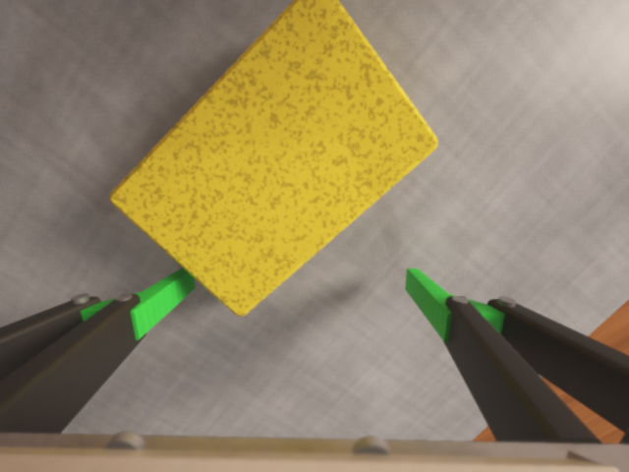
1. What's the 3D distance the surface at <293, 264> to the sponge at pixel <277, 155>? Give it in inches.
Roughly 1.6in in a straight line.
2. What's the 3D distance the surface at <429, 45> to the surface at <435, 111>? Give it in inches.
Roughly 1.0in in a straight line.
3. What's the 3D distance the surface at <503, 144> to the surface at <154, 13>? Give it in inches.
Roughly 6.3in in a straight line.
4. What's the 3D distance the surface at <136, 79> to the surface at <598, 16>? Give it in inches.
Roughly 7.8in in a straight line.
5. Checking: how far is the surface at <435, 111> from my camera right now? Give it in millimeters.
Maybe 115mm.
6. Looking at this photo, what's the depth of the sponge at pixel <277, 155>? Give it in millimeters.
The camera is 90mm from the sponge at pixel <277, 155>.
